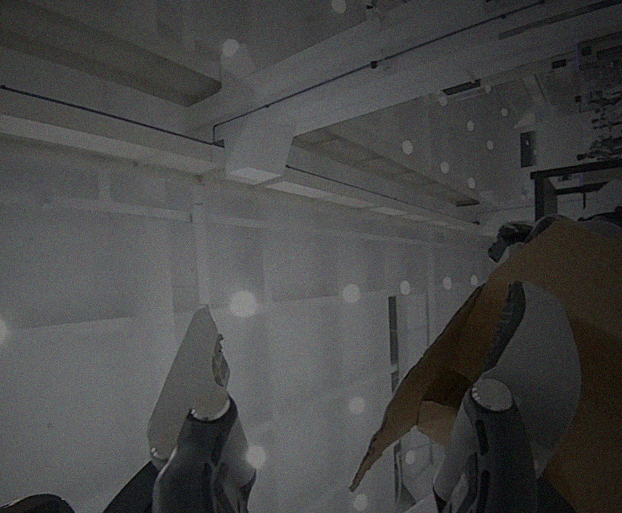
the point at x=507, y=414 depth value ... 7 cm
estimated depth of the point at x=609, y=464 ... 11 cm
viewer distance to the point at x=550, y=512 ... 6 cm
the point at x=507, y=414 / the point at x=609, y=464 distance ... 8 cm
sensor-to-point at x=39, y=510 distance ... 45 cm
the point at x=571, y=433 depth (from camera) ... 12 cm
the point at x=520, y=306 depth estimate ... 9 cm
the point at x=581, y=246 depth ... 15 cm
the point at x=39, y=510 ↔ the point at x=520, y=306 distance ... 58 cm
